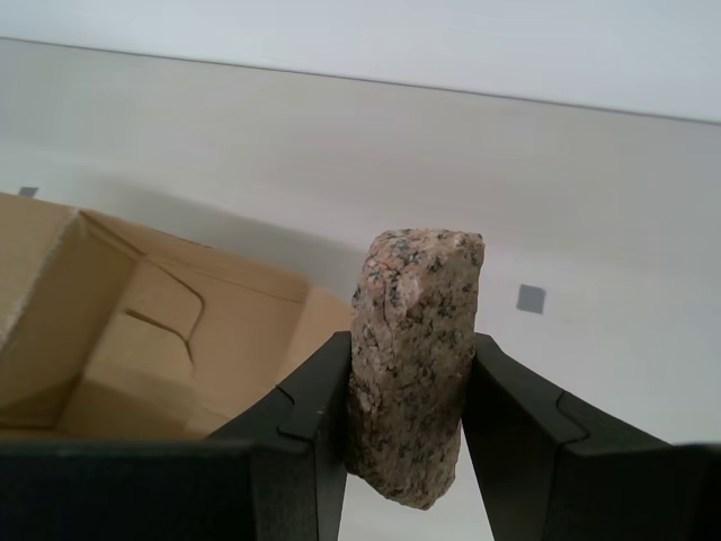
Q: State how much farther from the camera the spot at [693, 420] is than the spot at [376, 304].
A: Approx. 11.7 in.
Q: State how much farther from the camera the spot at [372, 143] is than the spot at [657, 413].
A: Approx. 5.1 in.
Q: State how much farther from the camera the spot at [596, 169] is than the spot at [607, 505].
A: Approx. 16.4 in.
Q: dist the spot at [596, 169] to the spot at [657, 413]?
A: Approx. 9.7 in.
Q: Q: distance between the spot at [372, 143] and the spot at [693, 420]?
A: Approx. 16.2 in.
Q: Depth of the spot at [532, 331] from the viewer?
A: Approx. 16.4 in.
